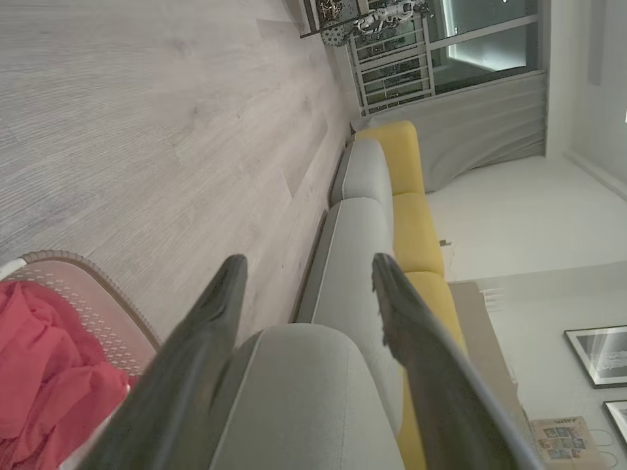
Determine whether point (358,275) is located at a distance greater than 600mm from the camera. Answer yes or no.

yes

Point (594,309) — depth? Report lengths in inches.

88.6

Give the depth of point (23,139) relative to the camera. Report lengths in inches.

17.5

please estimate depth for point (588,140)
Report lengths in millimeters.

3219

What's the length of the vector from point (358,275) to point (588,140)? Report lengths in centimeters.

353.7

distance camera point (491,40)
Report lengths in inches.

133.2

